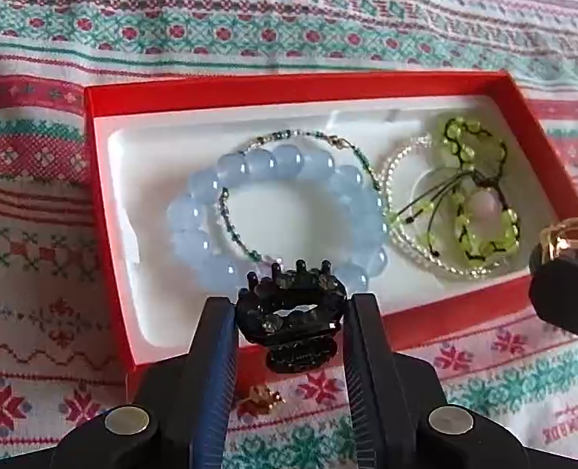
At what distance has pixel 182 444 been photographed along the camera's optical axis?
80mm

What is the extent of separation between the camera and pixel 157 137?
0.184m

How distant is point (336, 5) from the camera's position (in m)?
0.277

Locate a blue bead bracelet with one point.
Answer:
[219,171]

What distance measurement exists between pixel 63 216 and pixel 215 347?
0.399 feet

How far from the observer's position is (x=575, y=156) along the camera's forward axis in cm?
29.5

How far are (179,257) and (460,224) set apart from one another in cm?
10.8

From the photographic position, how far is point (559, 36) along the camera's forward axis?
35.3cm

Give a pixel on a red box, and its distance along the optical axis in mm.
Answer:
(264, 86), 193 mm

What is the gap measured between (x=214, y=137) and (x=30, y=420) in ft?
0.373

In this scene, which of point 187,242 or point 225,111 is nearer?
point 187,242

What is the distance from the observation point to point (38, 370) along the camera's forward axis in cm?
16.5

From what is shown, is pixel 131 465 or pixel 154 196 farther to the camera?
pixel 154 196

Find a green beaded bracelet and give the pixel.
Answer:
[479,142]

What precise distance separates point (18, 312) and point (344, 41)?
195mm

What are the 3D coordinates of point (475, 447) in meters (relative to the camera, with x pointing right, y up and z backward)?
(0.027, -0.032, -0.075)

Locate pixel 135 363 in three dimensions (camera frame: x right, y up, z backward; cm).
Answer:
(-3.9, -3.3, -13.6)

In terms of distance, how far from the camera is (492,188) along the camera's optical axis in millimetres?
214

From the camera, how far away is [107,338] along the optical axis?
18.8 centimetres
